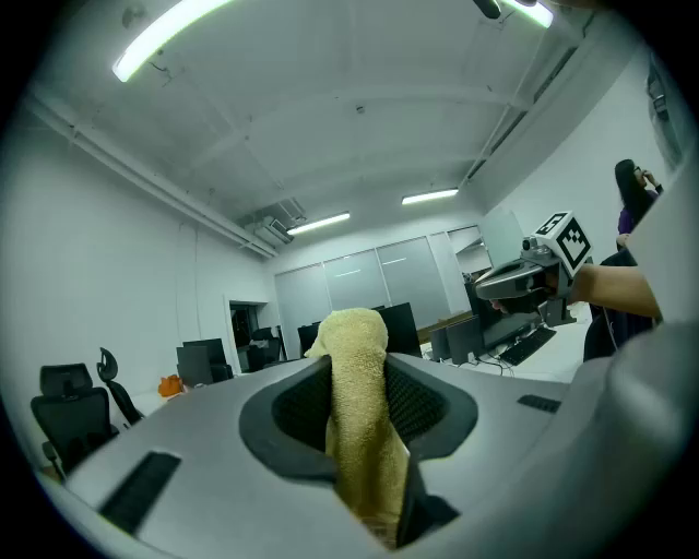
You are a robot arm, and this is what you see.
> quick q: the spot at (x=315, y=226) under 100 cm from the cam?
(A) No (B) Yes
A
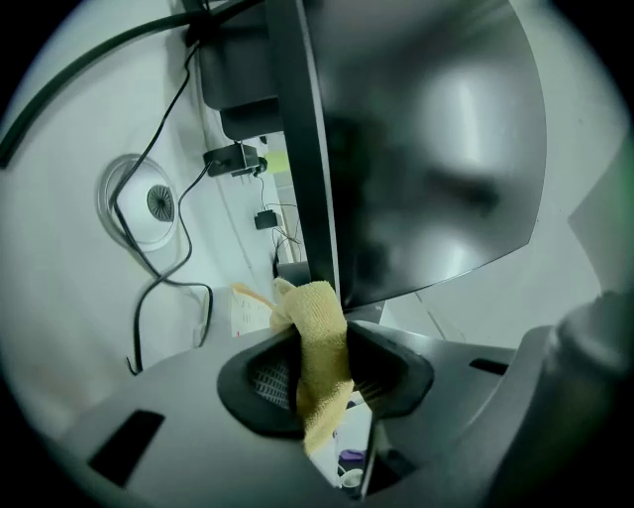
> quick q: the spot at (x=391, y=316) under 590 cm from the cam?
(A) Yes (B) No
A
